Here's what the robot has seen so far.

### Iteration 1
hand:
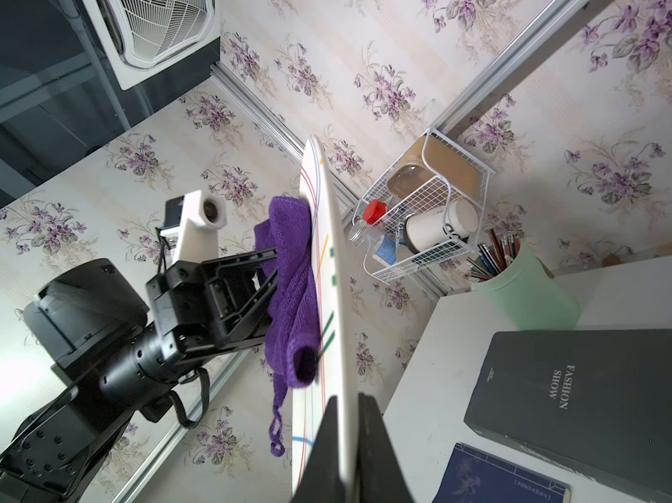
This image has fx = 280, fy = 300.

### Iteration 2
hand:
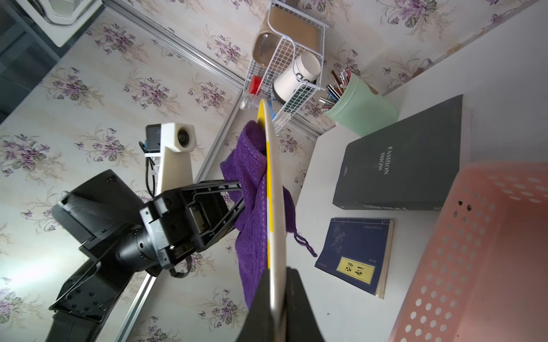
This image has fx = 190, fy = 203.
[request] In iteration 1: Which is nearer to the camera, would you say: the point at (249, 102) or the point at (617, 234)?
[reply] Looking at the point at (249, 102) and the point at (617, 234), what sits nearer the lens is the point at (617, 234).
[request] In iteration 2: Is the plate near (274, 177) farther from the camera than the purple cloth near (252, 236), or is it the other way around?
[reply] Out of the plate near (274, 177) and the purple cloth near (252, 236), the one further from the camera is the purple cloth.
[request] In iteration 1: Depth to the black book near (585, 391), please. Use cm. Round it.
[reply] Seen from the camera, the black book near (585, 391) lies at a depth of 36 cm.
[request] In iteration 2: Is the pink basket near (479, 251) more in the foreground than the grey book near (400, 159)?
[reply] Yes.
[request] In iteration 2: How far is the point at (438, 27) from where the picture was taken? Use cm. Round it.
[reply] The point at (438, 27) sits 43 cm from the camera.
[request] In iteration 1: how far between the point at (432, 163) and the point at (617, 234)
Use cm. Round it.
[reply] The actual distance between the point at (432, 163) and the point at (617, 234) is close to 36 cm.
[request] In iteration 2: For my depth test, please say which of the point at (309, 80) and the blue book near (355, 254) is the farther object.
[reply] As for the point at (309, 80) and the blue book near (355, 254), the farther away is the point at (309, 80).
